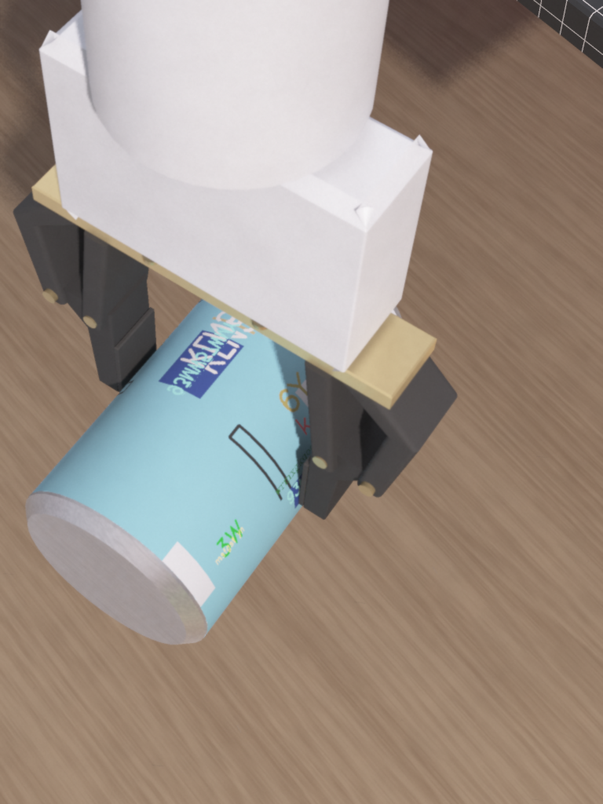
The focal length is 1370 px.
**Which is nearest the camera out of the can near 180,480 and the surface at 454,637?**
The can near 180,480

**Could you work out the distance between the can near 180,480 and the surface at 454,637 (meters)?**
~1.17 m

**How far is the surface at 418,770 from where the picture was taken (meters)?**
~1.44 m

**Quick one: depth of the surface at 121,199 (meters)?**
~0.33 m

